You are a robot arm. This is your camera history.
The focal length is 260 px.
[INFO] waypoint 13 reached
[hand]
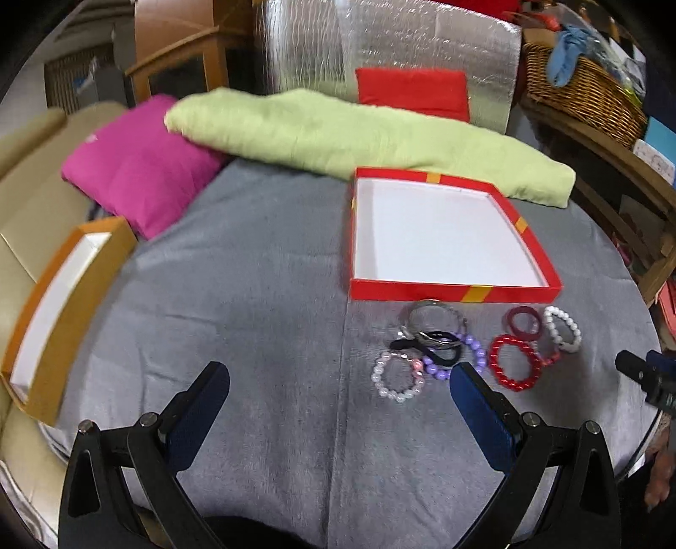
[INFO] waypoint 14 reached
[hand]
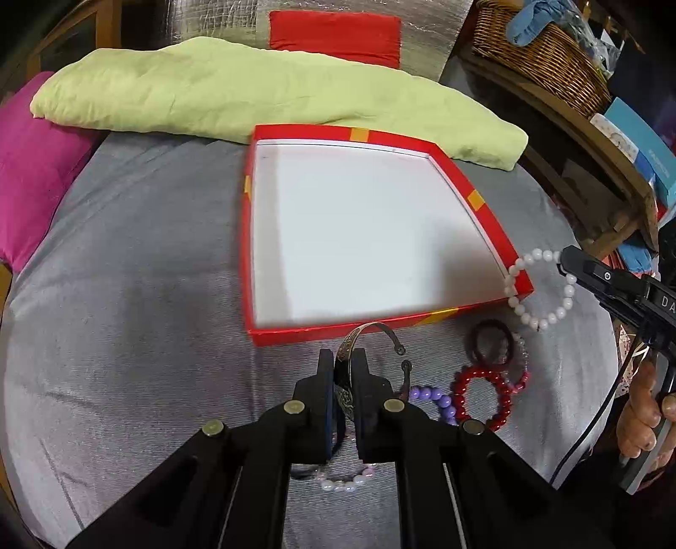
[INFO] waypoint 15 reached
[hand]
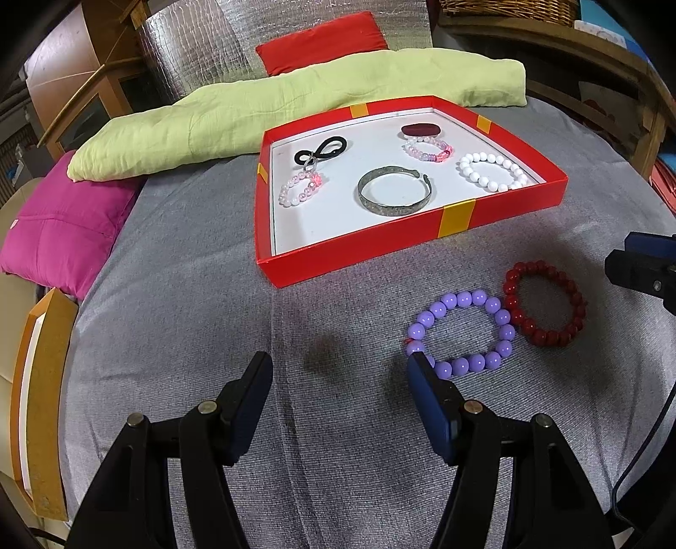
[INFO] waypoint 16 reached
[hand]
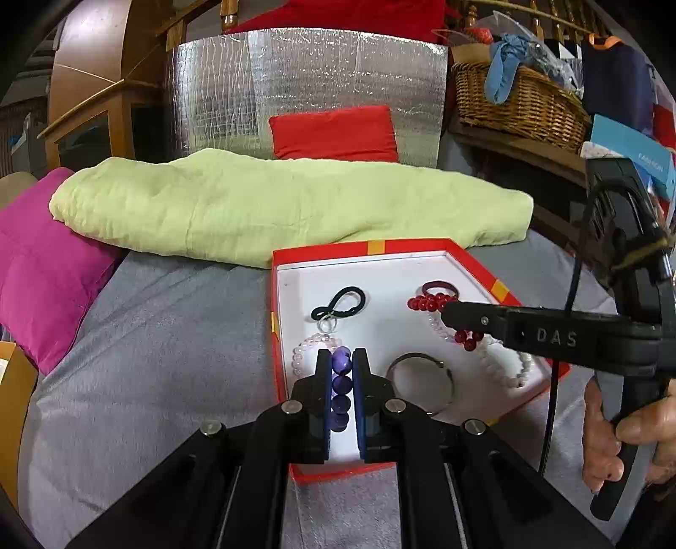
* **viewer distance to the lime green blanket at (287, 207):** 331 mm
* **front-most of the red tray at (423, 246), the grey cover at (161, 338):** the grey cover
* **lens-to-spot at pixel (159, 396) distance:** 180 mm
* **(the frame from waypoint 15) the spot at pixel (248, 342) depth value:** 158 mm
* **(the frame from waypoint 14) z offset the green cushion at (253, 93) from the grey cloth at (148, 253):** 56 mm
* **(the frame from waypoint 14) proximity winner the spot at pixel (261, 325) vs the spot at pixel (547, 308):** the spot at pixel (261, 325)
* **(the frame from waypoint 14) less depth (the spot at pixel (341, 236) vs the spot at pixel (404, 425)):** the spot at pixel (404, 425)
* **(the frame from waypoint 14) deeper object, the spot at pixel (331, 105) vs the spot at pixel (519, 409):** the spot at pixel (331, 105)
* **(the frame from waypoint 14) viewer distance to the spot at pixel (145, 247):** 188 mm
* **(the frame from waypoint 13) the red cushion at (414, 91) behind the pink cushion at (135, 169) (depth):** 347 mm
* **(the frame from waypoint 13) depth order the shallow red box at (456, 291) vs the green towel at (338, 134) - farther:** the green towel
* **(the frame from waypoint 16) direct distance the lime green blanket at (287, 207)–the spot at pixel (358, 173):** 154 mm
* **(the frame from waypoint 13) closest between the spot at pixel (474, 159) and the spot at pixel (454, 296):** the spot at pixel (454, 296)
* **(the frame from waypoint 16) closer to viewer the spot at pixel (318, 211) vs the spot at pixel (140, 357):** the spot at pixel (140, 357)
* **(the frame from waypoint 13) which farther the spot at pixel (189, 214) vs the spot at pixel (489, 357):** the spot at pixel (189, 214)
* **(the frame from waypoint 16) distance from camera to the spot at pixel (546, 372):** 196 mm
